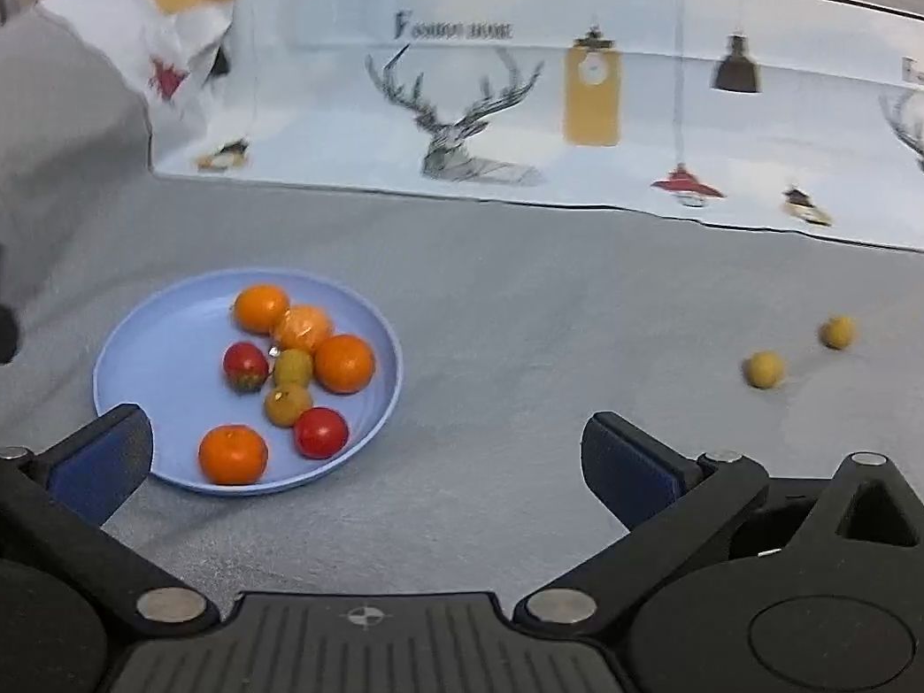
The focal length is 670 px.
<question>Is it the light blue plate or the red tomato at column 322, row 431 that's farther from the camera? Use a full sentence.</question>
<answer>Measured from the camera, the farther of the light blue plate and the red tomato at column 322, row 431 is the light blue plate.</answer>
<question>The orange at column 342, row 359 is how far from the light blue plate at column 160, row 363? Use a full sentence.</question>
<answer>The light blue plate at column 160, row 363 and the orange at column 342, row 359 are 127 millimeters apart.</answer>
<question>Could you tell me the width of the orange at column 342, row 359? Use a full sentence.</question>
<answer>Side to side, the width of the orange at column 342, row 359 is about 38 millimeters.</answer>
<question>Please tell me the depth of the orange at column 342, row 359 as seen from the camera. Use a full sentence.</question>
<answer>The orange at column 342, row 359 has a depth from the camera of 412 millimeters.</answer>
